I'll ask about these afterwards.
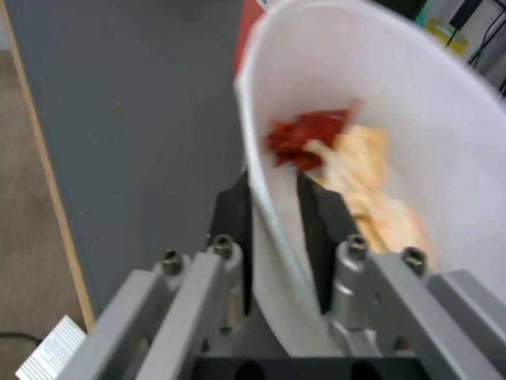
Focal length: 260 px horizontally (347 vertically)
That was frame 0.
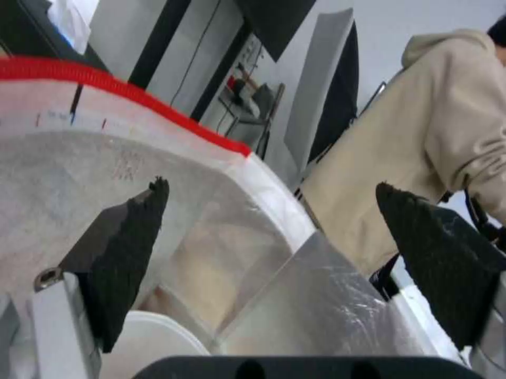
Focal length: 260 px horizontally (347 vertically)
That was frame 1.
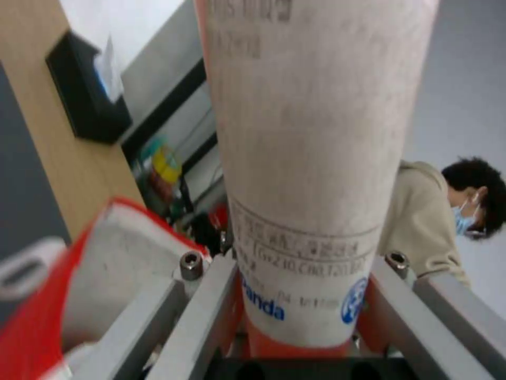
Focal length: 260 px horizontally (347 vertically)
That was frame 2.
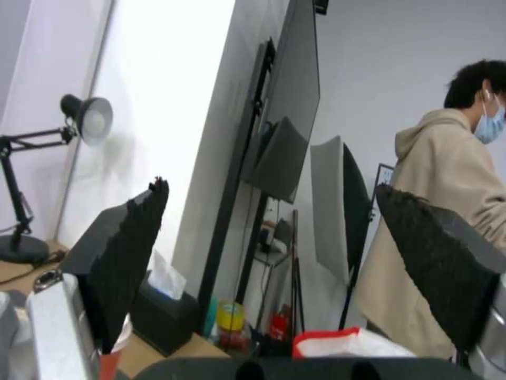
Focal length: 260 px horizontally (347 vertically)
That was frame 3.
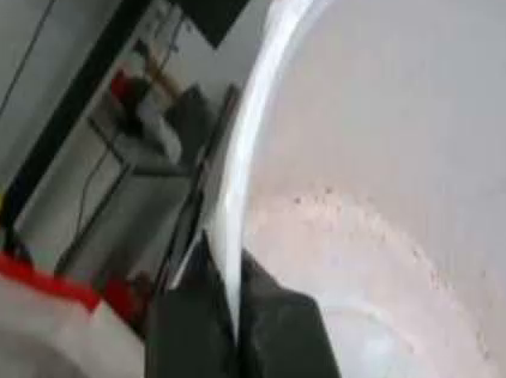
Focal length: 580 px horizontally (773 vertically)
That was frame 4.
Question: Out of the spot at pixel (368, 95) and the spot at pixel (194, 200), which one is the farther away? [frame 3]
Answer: The spot at pixel (368, 95)

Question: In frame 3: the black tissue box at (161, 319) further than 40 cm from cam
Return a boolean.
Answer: True

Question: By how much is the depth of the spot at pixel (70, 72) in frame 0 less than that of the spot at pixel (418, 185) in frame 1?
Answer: 53.2 cm

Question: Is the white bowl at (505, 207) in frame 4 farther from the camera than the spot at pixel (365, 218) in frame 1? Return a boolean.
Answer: False

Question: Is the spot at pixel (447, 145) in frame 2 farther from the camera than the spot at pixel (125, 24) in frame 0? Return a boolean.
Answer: True

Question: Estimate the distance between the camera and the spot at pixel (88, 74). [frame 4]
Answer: 131.6 cm

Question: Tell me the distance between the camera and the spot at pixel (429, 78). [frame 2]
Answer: 232.8 cm

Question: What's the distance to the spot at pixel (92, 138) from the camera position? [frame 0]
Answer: 19.2 cm

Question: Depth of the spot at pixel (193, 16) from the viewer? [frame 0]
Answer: 28.9 cm

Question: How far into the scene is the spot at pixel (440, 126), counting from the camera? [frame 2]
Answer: 228.7 cm

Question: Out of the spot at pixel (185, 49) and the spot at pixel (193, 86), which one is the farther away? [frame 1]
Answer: The spot at pixel (193, 86)

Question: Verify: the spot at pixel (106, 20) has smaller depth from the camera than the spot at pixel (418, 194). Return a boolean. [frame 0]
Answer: False

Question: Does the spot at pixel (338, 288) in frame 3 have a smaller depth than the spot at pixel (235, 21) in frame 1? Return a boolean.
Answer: False

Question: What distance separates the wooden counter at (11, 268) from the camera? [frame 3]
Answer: 75.2 cm

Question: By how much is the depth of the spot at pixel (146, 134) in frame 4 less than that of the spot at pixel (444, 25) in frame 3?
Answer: 43.2 cm

